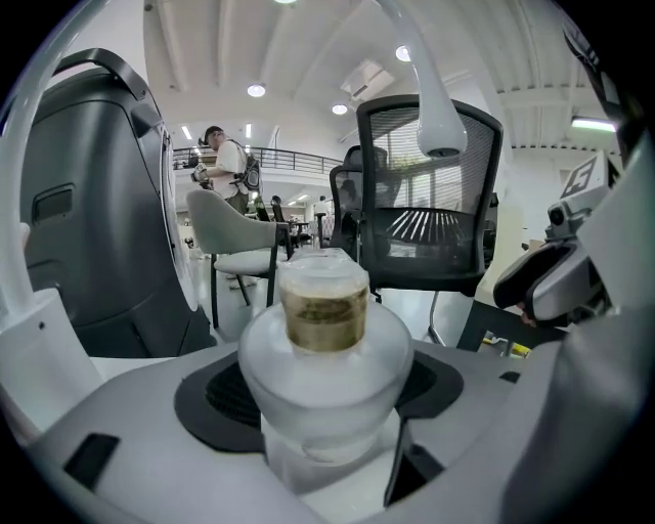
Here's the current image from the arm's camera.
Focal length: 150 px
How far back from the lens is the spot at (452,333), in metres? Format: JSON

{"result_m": 0.796}

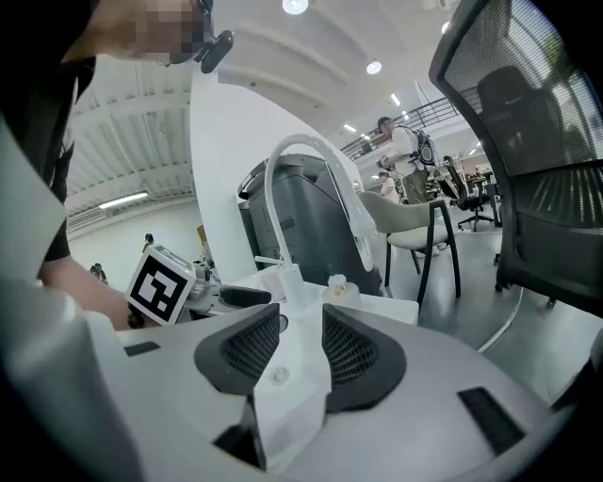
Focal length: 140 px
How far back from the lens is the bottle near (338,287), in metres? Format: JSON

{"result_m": 0.225}

